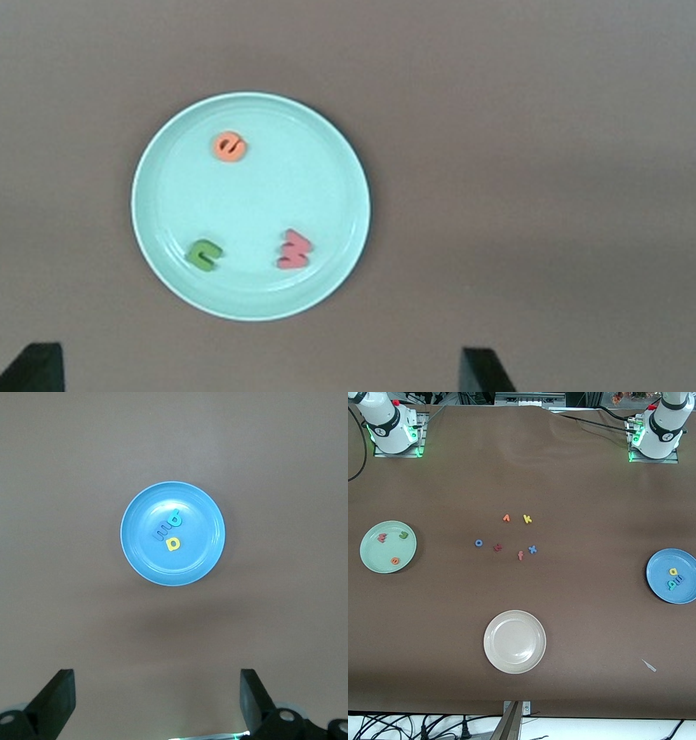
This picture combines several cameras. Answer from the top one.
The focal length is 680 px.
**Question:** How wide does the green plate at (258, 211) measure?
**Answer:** About 20 centimetres

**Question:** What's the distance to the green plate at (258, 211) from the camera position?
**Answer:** About 58 centimetres

